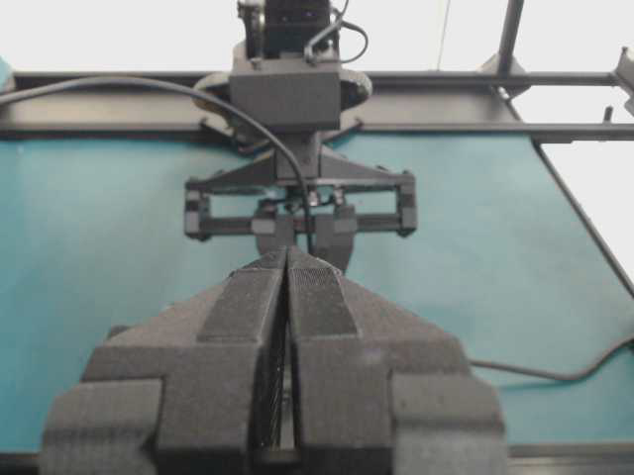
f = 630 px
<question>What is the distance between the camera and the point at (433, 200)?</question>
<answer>26.1 inches</answer>
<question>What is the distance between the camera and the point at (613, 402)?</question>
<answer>17.8 inches</answer>
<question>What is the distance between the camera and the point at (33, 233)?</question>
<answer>23.9 inches</answer>
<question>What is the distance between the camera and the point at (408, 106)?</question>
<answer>33.6 inches</answer>
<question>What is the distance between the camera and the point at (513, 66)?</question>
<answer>37.0 inches</answer>
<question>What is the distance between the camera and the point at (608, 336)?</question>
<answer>19.9 inches</answer>
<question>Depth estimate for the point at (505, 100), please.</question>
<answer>34.4 inches</answer>
